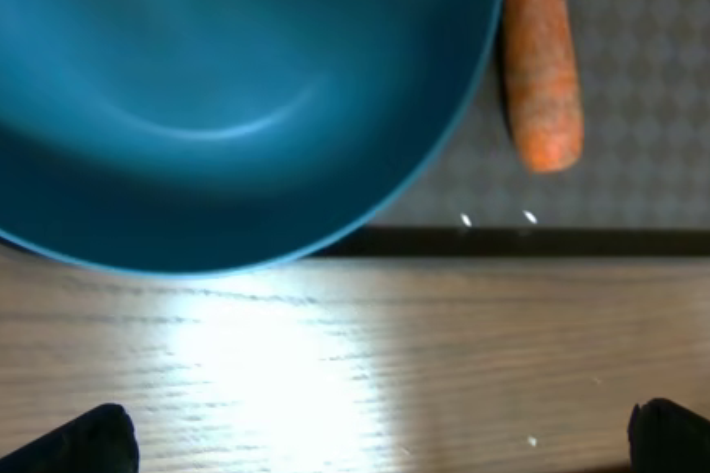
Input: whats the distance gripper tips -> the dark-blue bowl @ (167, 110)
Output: About 16 cm from the dark-blue bowl.
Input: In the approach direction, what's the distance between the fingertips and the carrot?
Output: The carrot: 14 cm.
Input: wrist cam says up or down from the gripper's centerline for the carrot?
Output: Up, in the camera frame.
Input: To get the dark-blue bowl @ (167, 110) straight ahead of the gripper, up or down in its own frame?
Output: Move up.
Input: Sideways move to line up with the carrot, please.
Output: 6 cm right.
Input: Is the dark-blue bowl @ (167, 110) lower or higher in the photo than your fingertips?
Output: The dark-blue bowl @ (167, 110) is higher in the photo.
